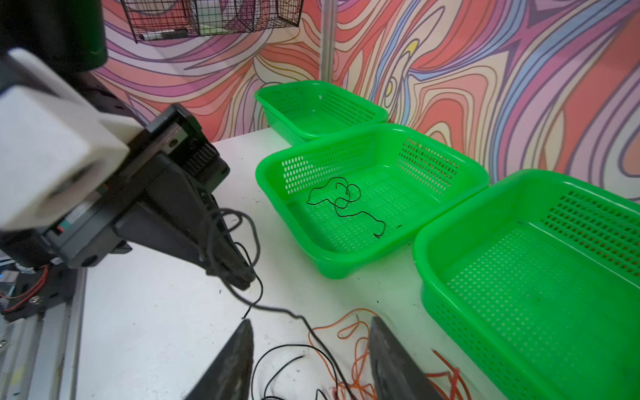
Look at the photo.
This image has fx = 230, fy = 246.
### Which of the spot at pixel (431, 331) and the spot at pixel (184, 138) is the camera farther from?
That's the spot at pixel (431, 331).

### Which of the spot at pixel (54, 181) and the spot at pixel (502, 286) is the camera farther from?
That's the spot at pixel (502, 286).

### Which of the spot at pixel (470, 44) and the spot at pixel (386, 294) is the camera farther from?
That's the spot at pixel (470, 44).

